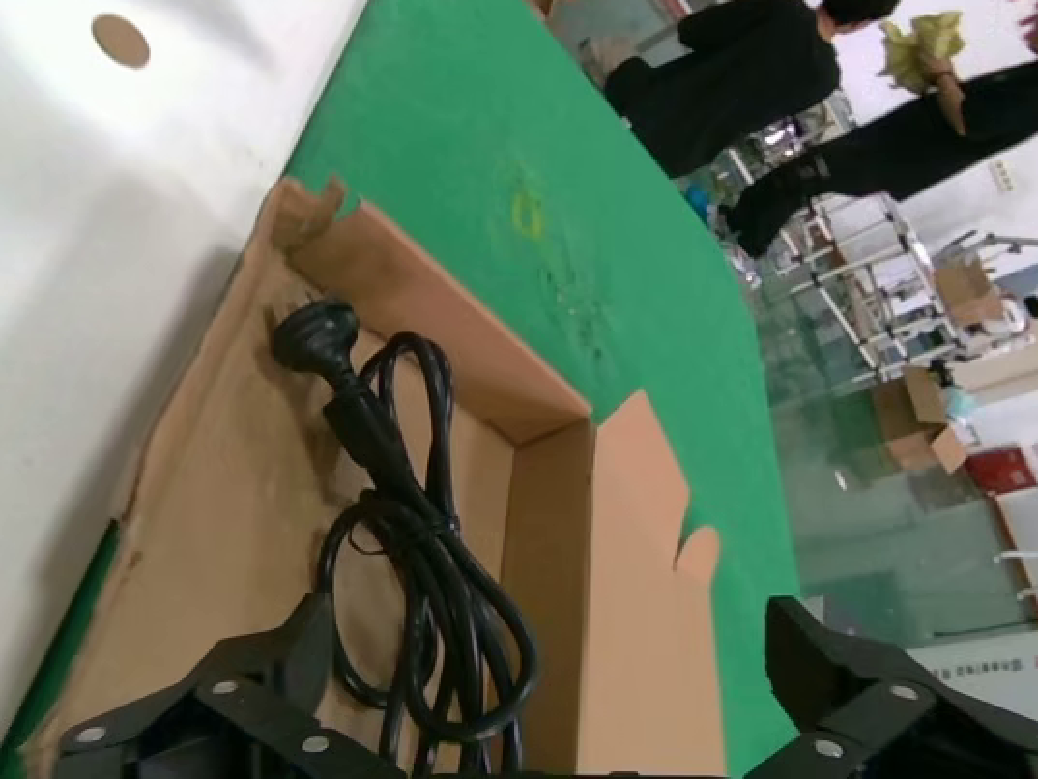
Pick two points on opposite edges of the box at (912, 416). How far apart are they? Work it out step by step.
Actual size ≈ 60.0 cm
Edge pixels: (897, 380), (933, 466)
Apparent size = √((933 - 897)² + (466 - 380)²) = 93 px
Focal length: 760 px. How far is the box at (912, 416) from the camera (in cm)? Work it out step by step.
Depth = focal length · actual size / apparent size = 760 · 60.0 / 93 = 490.3 cm
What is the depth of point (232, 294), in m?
0.278
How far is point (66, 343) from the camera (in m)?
0.263
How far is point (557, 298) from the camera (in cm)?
55.3
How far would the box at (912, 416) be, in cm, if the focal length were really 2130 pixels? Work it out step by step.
Depth = focal length · actual size / apparent size = 2130 · 60.0 / 93 = 1374.2 cm
